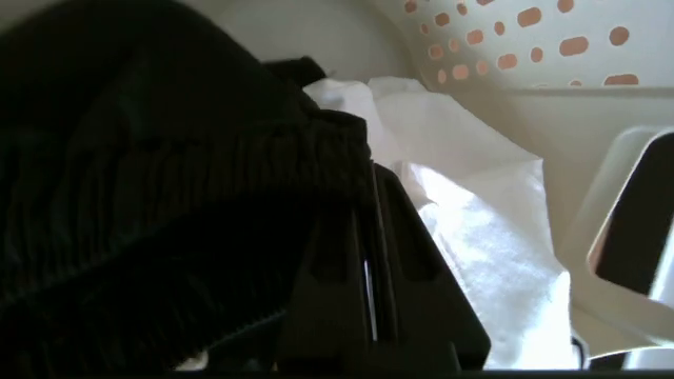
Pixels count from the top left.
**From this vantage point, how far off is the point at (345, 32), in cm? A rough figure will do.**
I'd say 43 cm.

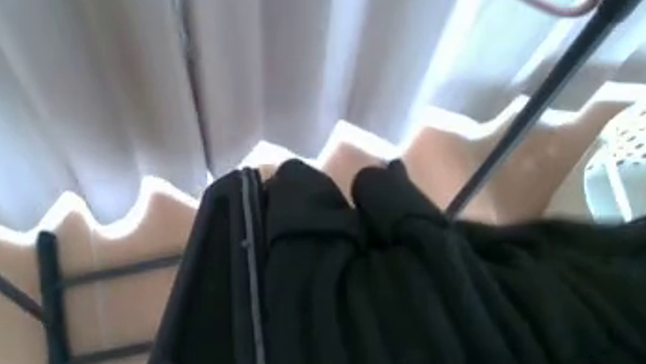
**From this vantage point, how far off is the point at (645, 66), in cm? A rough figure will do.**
I'd say 138 cm.

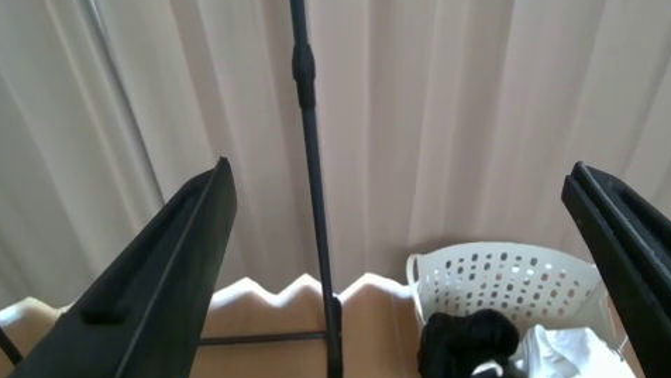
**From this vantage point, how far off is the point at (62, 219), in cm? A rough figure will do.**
I'd say 116 cm.

